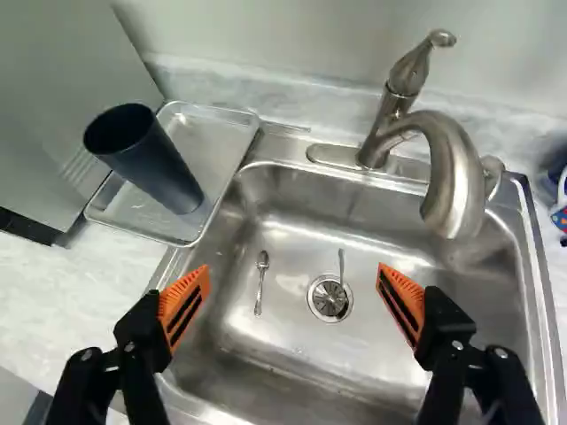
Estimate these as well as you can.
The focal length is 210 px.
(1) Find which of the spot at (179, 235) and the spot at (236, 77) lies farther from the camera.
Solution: The spot at (236, 77)
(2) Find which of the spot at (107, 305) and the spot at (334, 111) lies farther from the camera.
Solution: The spot at (334, 111)
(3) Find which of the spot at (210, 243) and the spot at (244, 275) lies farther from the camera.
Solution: The spot at (244, 275)
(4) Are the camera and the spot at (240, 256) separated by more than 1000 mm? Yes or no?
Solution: No
